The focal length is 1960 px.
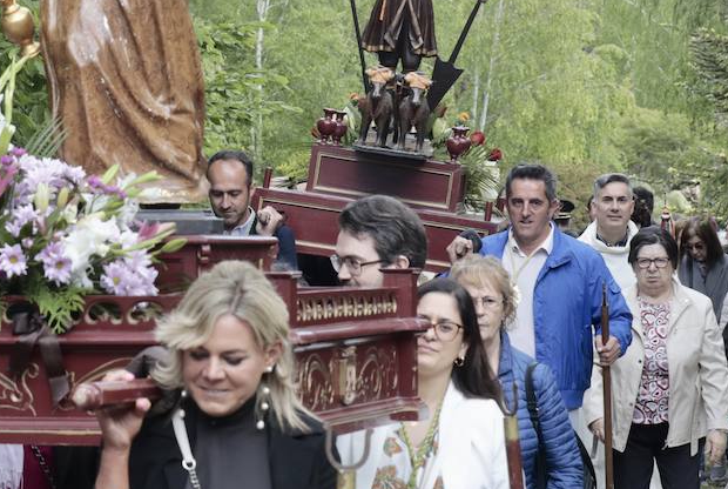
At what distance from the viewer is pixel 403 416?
5550 millimetres

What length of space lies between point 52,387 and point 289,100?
1140 inches

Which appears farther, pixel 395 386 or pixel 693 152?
pixel 693 152

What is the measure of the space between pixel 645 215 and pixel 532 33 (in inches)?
991

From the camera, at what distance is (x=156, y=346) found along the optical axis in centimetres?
476

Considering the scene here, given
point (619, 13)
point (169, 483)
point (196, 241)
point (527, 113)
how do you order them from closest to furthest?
point (169, 483)
point (196, 241)
point (527, 113)
point (619, 13)

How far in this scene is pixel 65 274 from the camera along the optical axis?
476 centimetres

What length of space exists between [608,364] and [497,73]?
30.4 metres

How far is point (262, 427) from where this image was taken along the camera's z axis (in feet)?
14.8

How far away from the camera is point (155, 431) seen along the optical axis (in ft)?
14.8

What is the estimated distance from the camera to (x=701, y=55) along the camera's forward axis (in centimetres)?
2604

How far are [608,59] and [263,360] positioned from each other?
141ft

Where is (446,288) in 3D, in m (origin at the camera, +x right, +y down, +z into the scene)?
(0.25, 0.13, 6.00)

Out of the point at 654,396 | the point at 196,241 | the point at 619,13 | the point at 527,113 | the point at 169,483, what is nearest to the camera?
the point at 169,483

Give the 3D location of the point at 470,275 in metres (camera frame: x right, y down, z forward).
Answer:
(0.37, 0.11, 6.87)

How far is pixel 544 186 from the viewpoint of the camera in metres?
9.59

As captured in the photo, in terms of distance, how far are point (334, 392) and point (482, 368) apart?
0.88m

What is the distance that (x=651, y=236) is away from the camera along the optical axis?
37.2 feet

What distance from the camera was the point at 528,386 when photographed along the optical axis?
7350 millimetres

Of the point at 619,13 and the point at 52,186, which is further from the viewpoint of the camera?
the point at 619,13

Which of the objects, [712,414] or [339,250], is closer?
[339,250]

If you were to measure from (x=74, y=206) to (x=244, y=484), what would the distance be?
91 cm

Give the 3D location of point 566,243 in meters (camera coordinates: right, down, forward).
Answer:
(0.97, 0.00, 9.49)
